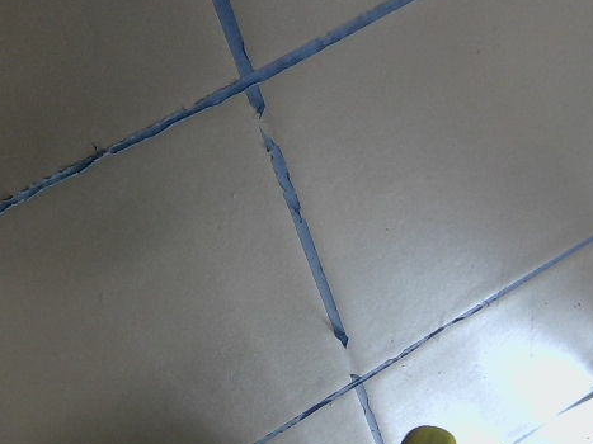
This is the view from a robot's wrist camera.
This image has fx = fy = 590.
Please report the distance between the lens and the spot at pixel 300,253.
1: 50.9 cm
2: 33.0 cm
1
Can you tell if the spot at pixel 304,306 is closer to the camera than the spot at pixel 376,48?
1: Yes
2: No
2
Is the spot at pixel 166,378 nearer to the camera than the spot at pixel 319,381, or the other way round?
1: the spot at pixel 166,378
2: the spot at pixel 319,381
1
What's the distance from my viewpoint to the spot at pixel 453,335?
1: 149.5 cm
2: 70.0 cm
2
